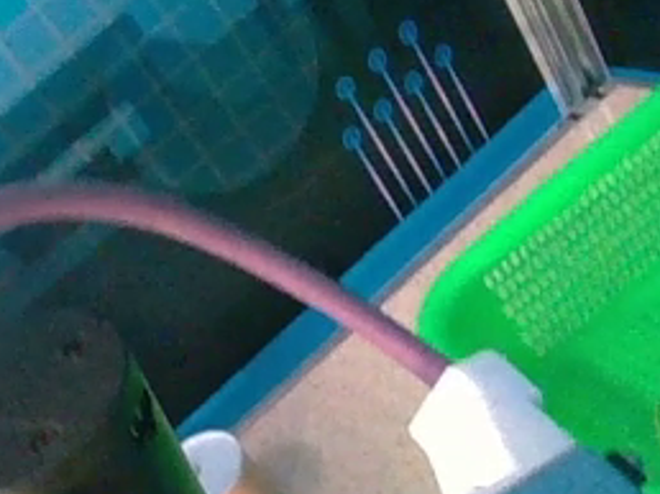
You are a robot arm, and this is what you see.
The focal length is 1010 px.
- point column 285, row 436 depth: 0.752 m
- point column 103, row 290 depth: 0.776 m
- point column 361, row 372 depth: 0.764 m
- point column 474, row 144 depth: 0.928 m
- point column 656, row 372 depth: 0.622 m
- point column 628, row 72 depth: 0.929 m
